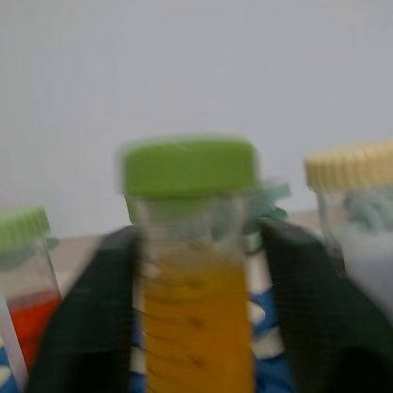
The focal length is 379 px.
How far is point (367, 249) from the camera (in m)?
0.125
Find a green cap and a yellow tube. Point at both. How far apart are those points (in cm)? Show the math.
Green cap: pixel (189, 167), depth ≈ 8.3 cm
Yellow tube: pixel (195, 347), depth ≈ 8.9 cm
Offset in the image plane ≈ 4.2 cm
Depth offset = 8.9 - 8.3 = 0.6 cm
Straight-line distance = √(offset in the image plane² + depth offset²) = √(4.2² + 0.6²) = 4.2 cm
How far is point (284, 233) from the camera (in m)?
0.086
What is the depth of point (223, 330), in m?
0.089
